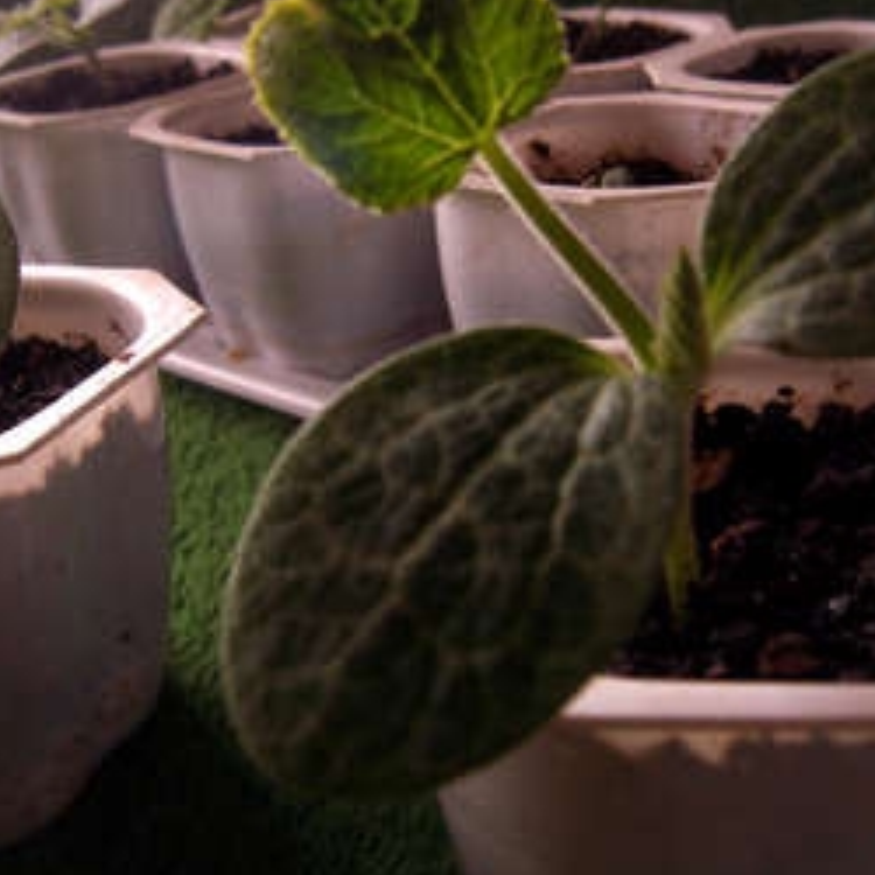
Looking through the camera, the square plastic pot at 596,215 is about 24 cm away.
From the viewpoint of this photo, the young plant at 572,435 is 13 cm away.
